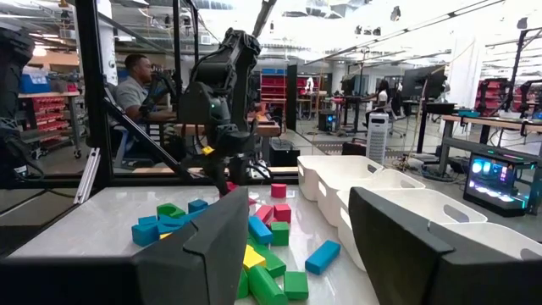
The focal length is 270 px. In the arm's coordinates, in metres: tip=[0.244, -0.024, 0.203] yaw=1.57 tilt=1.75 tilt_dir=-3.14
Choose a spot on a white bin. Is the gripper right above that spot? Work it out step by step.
White bin: pixel (489, 234)
Spot straight below the gripper: below the image
Gap right in the image ~ 0.299 m
Gap up in the image ~ 0.245 m
Image right, in the arm's axes = (cos(yaw), sin(yaw)) = (cos(1.57), sin(1.57)) = (0.001, 1.000)
Image up, in the arm's axes = (-sin(yaw), cos(yaw)) = (-1.000, 0.001)
Move = gap right * image right + gap up * image up = 0.299 * (0.001, 1.000) + 0.245 * (-1.000, 0.001) = (-0.245, 0.299) m
Goal = tip + move = (0.244, -0.024) + (-0.245, 0.299) = (-0.001, 0.275) m
Distance to move = sqrt((-0.245)**2 + 0.299**2) = 0.387 m
Lined up (within 0.02 m)? 0.387 >= 0.02, so no
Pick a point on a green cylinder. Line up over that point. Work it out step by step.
Green cylinder: pixel (264, 292)
Spot straight below the gripper: below the image
Gap right in the image ~ -0.010 m
Gap up in the image ~ 0.184 m
Image right, in the arm's axes = (cos(yaw), sin(yaw)) = (cos(1.57), sin(1.57)) = (0.001, 1.000)
Image up, in the arm's axes = (-sin(yaw), cos(yaw)) = (-1.000, 0.001)
Move = gap right * image right + gap up * image up = -0.010 * (0.001, 1.000) + 0.184 * (-1.000, 0.001) = (-0.184, -0.010) m
Goal = tip + move = (0.244, -0.024) + (-0.184, -0.010) = (0.060, -0.034) m
Distance to move = sqrt((-0.184)**2 + (-0.010)**2) = 0.184 m
Lined up to begin with (within 0.02 m)? 0.184 >= 0.02, so no
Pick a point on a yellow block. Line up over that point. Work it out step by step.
Yellow block: pixel (252, 259)
Spot straight below the gripper: below the image
Gap right in the image ~ -0.028 m
Gap up in the image ~ 0.240 m
Image right, in the arm's axes = (cos(yaw), sin(yaw)) = (cos(1.57), sin(1.57)) = (0.001, 1.000)
Image up, in the arm's axes = (-sin(yaw), cos(yaw)) = (-1.000, 0.001)
Move = gap right * image right + gap up * image up = -0.028 * (0.001, 1.000) + 0.240 * (-1.000, 0.001) = (-0.240, -0.028) m
Goal = tip + move = (0.244, -0.024) + (-0.240, -0.028) = (0.004, -0.052) m
Distance to move = sqrt((-0.240)**2 + (-0.028)**2) = 0.242 m
Lined up to begin with (within 0.02 m)? 0.242 >= 0.02, so no
